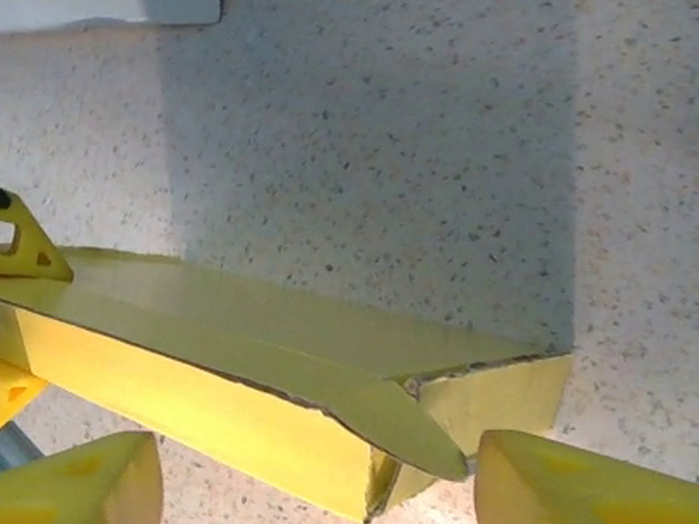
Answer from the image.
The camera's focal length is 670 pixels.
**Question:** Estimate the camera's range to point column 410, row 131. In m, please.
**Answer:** 0.299m

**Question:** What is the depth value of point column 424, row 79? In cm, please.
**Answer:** 29.7cm

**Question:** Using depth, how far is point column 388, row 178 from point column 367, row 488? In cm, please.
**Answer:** 18.2cm

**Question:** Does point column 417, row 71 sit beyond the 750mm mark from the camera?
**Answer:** no

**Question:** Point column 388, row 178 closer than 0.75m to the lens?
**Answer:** yes

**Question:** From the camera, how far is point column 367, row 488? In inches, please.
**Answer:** 5.6in

